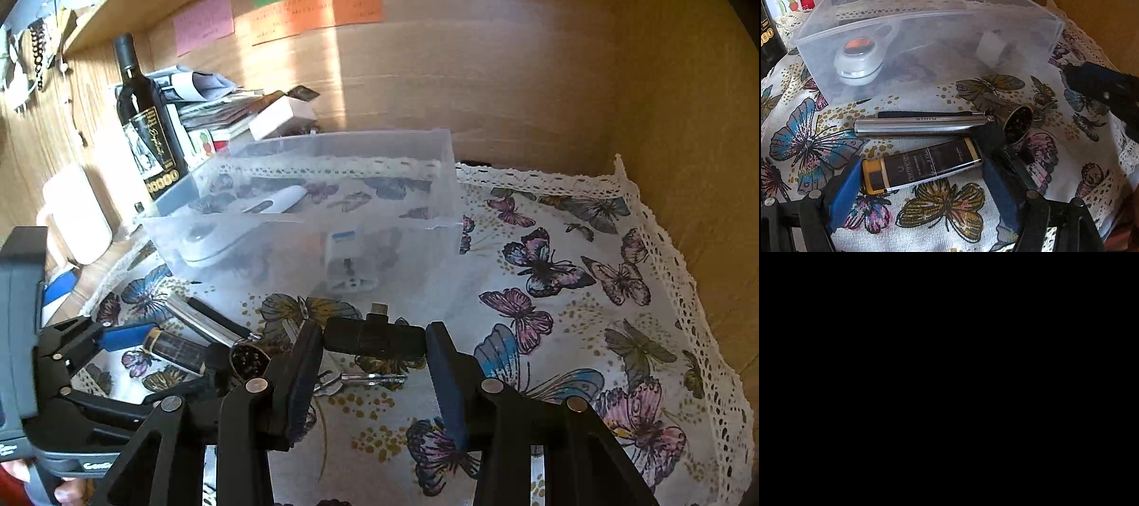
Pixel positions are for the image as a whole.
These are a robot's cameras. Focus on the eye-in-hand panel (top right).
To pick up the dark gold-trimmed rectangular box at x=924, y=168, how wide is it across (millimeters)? 22 mm
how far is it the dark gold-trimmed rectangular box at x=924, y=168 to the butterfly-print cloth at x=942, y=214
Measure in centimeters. 3.1 cm
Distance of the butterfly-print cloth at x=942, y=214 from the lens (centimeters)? 9.5 cm
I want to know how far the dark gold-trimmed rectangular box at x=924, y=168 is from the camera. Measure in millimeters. 105 mm
